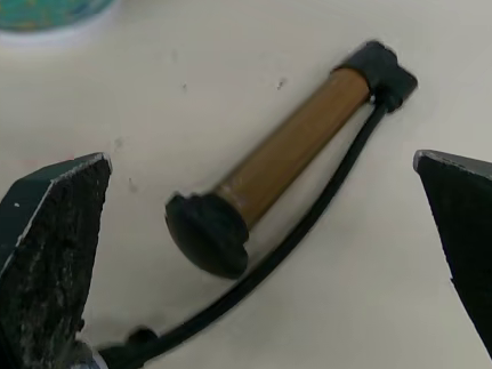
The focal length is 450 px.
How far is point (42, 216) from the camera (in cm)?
6.7
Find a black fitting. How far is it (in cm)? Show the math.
Pixel: (373, 61)
Edges: (356, 51), (407, 98)
Size in pixels = √((407 - 356)² + (98 - 51)²) = 69 px
Real size ≈ 4.1 cm
Depth = focal length × real size / size in pixels = 450 × 4.1 / 69 = 26.7 cm
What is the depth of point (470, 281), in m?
0.081
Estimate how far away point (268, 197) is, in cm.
20.9
